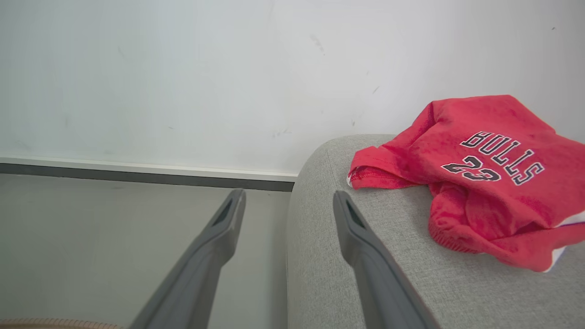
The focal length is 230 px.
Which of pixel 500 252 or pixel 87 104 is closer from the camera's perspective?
pixel 500 252

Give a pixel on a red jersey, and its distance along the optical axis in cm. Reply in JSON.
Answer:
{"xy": [493, 177], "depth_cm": 17.5}

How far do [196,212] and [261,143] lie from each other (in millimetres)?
263

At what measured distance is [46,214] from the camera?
0.54 metres

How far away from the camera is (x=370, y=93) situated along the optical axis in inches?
21.35

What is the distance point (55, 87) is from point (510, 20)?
1.03 m

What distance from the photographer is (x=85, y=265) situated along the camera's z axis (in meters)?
0.47

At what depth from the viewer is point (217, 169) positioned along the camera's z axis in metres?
0.66

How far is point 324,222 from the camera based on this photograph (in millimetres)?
255

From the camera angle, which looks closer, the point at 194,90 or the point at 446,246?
the point at 446,246

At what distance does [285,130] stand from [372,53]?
0.27 m

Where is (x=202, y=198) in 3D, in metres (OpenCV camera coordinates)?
(-0.270, 0.047, 0.666)

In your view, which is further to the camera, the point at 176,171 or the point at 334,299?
the point at 176,171

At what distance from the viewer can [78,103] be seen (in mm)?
523

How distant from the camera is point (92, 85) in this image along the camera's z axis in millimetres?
499

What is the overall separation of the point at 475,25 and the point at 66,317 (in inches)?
39.52

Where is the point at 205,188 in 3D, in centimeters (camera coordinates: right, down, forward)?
(-27.2, 1.8, 70.1)

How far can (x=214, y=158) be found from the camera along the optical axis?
64.1 cm

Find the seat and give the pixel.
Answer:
(411, 274)
